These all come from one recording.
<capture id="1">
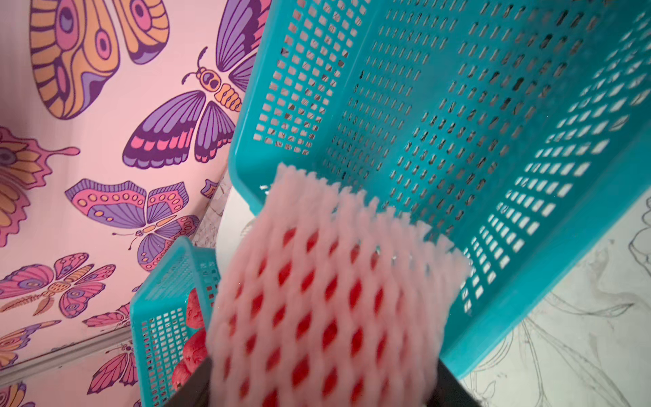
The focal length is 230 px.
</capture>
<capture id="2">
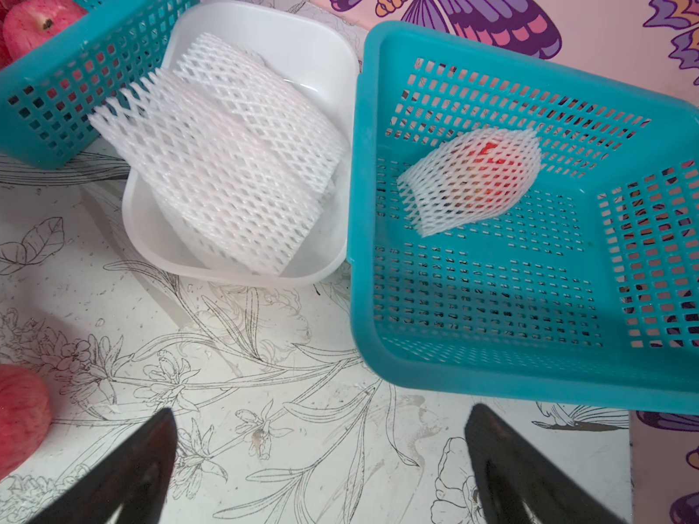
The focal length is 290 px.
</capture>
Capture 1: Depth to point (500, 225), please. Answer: The distance between the lens and point (500, 225) is 156 mm.
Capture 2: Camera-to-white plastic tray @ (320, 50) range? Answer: The distance from the camera to the white plastic tray @ (320, 50) is 290 mm.
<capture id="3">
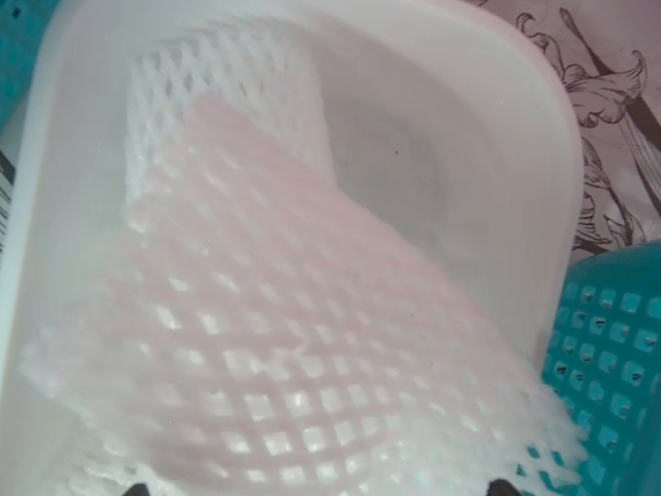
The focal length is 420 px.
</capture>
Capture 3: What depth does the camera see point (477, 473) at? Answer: The z-distance from the camera to point (477, 473) is 126 mm.
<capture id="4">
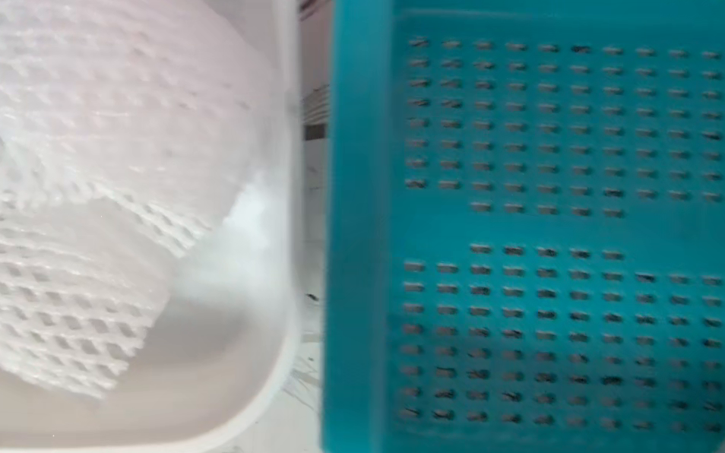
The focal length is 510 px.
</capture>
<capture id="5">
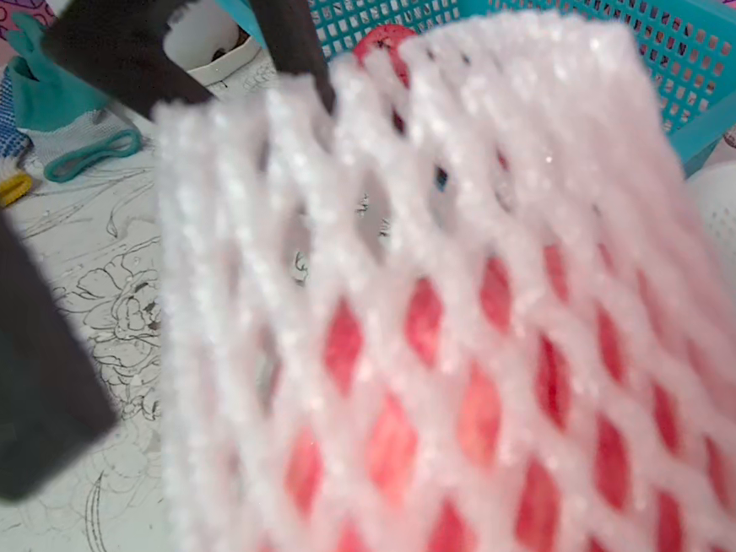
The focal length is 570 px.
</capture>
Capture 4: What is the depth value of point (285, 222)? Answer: The range from the camera to point (285, 222) is 171 mm.
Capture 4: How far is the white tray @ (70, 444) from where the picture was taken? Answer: The white tray @ (70, 444) appears at a camera distance of 152 mm.
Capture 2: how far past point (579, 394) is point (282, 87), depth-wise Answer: The depth of point (282, 87) minus the depth of point (579, 394) comes out to 32 mm.
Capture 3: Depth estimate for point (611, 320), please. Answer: The camera's distance to point (611, 320) comes out to 155 mm.
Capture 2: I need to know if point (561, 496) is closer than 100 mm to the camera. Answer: yes
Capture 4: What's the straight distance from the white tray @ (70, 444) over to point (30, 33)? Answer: The real-world distance between the white tray @ (70, 444) and point (30, 33) is approximately 125 mm.
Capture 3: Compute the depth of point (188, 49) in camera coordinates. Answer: Point (188, 49) sits 134 mm from the camera.
